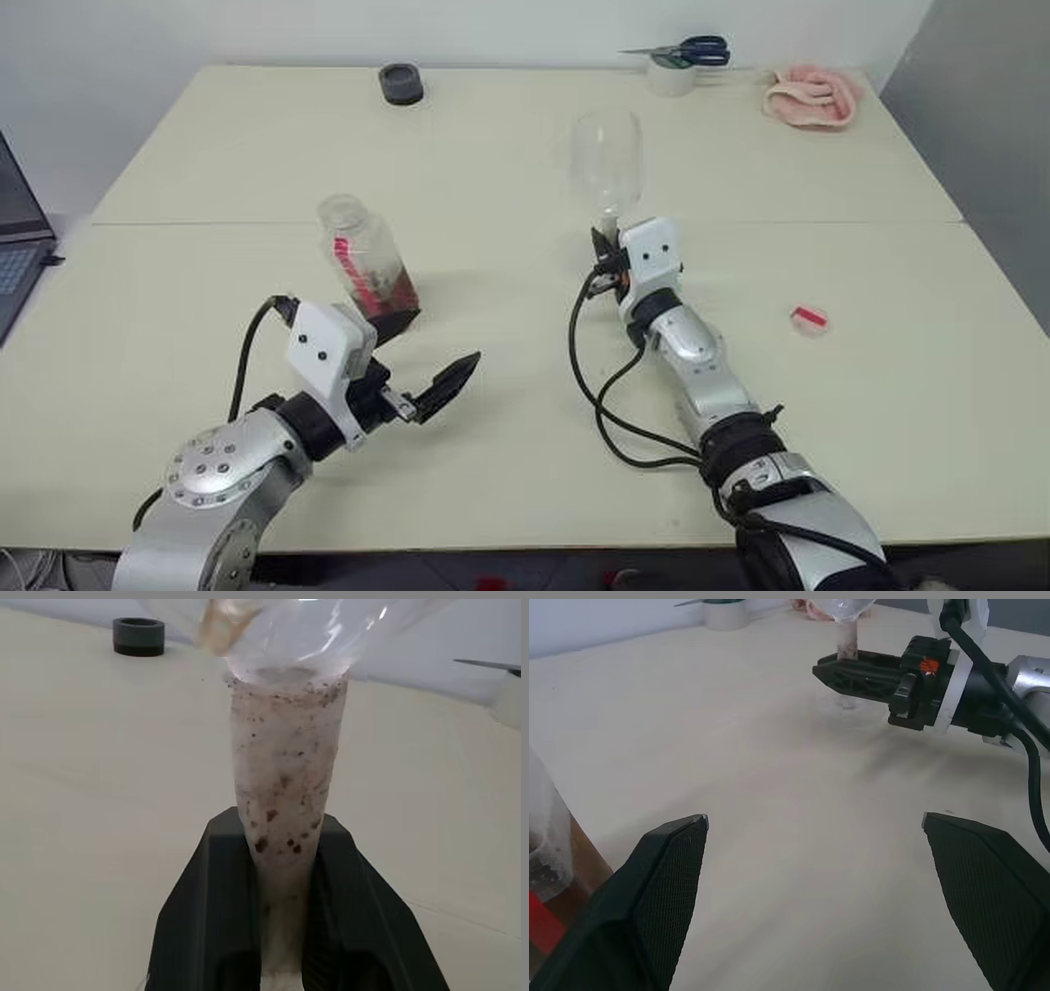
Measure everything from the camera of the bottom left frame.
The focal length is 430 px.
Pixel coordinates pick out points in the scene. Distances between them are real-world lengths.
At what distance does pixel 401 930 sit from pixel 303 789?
2.5cm

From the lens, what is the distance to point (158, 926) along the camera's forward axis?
0.062 meters

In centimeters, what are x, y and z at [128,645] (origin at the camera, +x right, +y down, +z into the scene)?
(-16.6, -19.0, 52.7)

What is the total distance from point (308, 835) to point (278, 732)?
0.018 meters

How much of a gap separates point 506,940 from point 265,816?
179mm

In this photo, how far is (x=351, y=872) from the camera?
0.071 metres

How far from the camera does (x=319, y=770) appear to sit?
0.064 m

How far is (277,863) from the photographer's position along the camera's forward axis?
0.069m

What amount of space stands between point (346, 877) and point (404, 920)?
0.033ft

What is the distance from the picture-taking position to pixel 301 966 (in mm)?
77

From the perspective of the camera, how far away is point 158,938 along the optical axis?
0.060m

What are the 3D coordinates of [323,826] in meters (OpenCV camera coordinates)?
(0.012, 0.006, 0.080)

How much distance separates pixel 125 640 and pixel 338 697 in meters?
0.527

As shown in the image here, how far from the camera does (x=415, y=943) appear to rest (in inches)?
2.53

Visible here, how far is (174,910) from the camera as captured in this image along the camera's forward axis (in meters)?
0.064

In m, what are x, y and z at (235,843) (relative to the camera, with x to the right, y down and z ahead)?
(-0.004, 0.008, 0.072)

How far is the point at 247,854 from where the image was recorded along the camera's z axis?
0.071 meters
